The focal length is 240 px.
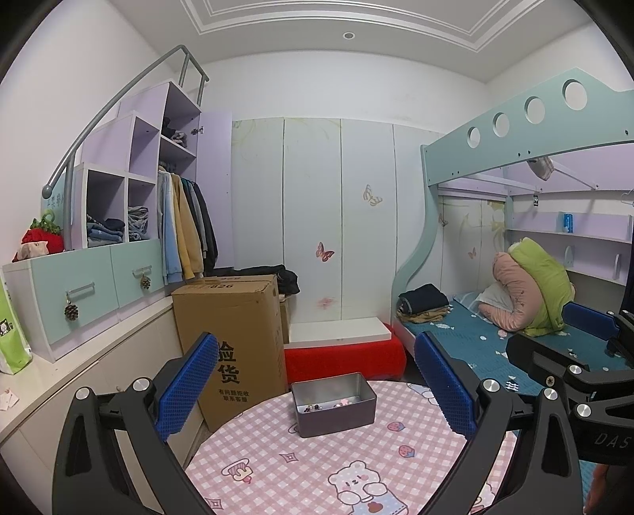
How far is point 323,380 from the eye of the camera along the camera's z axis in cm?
45.7

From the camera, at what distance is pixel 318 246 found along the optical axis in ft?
5.558

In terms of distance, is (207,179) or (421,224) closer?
(207,179)

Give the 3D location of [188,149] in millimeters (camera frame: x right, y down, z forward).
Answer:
(-923, -826, 1419)

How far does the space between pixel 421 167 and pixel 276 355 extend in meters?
1.627

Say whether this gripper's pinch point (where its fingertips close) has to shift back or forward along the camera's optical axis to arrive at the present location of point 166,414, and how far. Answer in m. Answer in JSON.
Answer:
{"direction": "back", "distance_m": 0.070}

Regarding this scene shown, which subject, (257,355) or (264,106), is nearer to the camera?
(257,355)

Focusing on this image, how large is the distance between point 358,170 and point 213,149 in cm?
103.6

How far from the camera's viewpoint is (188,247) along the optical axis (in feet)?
3.751

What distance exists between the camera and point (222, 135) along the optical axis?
1.450 metres

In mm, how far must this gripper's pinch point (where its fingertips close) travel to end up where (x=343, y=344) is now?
1421

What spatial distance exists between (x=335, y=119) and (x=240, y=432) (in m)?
1.847

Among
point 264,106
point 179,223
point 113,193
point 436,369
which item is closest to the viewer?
point 436,369

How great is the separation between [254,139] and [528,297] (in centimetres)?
208.9

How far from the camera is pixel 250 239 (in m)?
1.647

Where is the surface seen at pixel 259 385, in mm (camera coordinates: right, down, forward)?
(-274, 556, 1022)

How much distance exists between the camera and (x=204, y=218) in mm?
1394

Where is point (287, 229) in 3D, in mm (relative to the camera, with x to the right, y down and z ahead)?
(-213, -244, 1661)

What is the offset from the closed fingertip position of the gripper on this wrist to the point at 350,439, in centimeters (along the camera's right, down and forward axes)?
(5.6, 27.7, 22.5)

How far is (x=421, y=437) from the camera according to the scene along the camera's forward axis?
0.331 m

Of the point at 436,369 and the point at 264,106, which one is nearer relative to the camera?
the point at 436,369

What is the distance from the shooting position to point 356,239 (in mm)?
1704

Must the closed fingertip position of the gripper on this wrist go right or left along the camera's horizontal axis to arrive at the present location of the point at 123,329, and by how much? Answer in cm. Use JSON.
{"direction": "left", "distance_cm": 69.9}

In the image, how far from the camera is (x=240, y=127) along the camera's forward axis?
4.996ft

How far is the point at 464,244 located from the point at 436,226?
32.6cm

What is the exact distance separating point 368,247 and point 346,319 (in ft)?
1.809

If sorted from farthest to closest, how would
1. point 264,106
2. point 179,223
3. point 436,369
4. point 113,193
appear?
point 264,106, point 179,223, point 113,193, point 436,369
